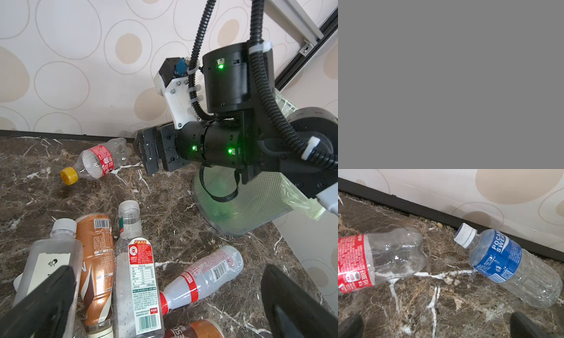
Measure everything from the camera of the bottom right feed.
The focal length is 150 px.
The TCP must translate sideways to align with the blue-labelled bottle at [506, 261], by 9.5 centimetres to the right.
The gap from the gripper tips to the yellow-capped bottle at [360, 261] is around 10.5 centimetres.
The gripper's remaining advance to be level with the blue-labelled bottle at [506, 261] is 10.2 centimetres.
